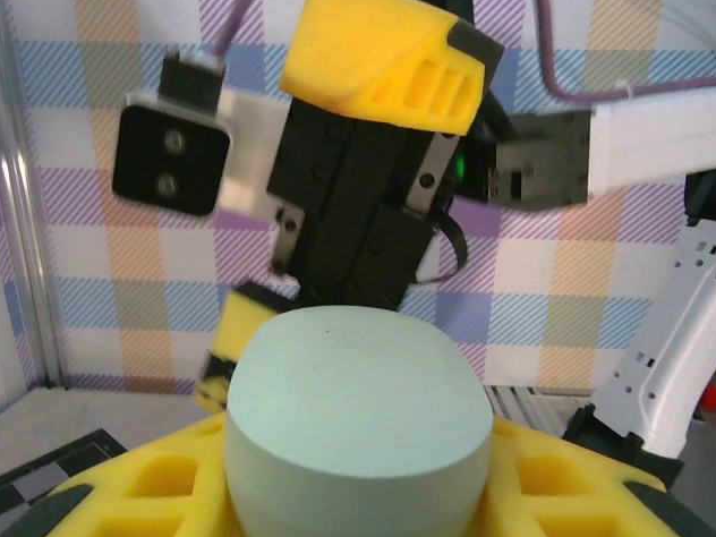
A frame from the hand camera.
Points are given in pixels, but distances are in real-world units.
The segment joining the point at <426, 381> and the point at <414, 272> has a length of 10.4 cm.
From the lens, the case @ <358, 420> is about 5.6 cm away.
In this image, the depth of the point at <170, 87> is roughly 16.5 cm.
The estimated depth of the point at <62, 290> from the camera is 72.5 cm.
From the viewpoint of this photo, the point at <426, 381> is 6.7 cm away.
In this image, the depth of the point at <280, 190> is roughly 17.1 cm.
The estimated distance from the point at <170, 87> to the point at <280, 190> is 5.6 cm.
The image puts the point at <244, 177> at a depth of 18.9 cm.
